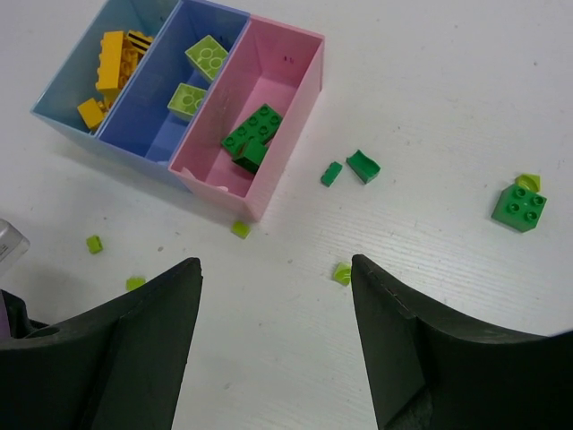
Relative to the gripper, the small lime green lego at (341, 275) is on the right.
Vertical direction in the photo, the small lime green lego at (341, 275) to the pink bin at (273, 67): up.
